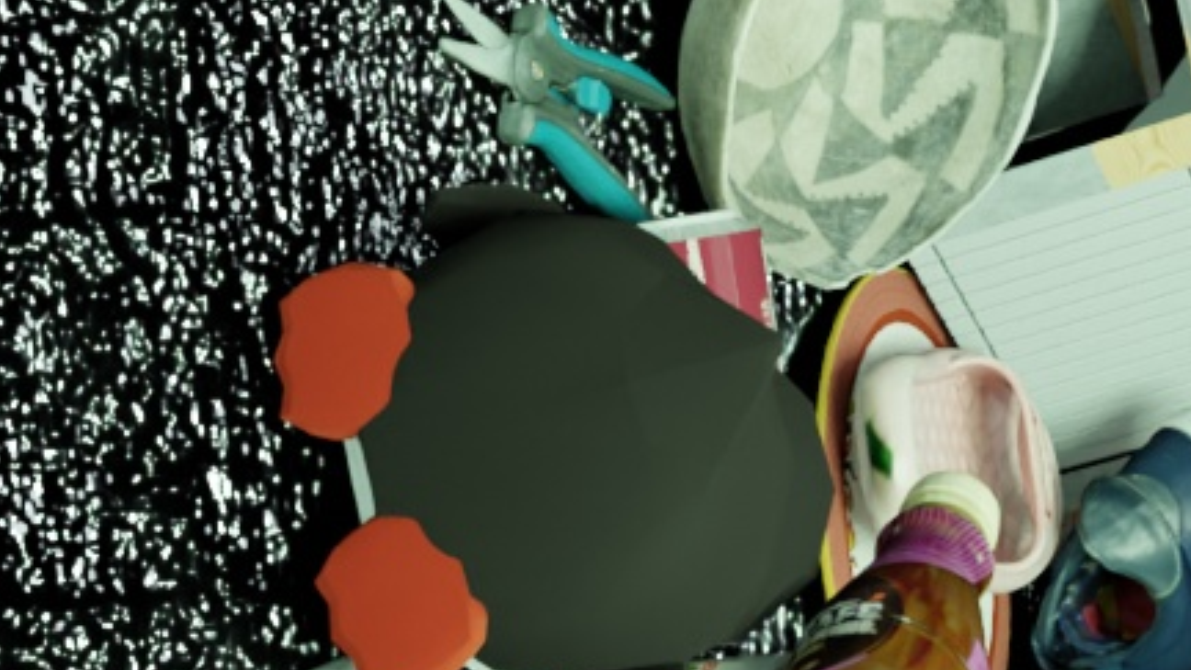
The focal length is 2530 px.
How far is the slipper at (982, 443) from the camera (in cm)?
106.6
